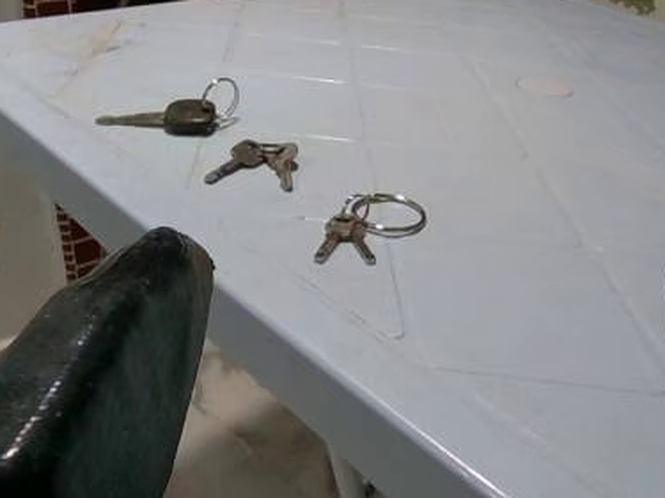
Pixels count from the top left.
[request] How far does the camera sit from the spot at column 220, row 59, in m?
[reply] Roughly 0.617 m from the viewpoint.
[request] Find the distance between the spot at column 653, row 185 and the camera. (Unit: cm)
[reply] That's 46.9 cm.
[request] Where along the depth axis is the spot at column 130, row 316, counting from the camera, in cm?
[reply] Depth: 7.7 cm.
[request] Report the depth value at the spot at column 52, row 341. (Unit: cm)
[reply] I'd say 7.1 cm.
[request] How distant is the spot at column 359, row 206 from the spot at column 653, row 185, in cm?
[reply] About 20.8 cm apart.
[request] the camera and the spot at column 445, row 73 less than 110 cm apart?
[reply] Yep
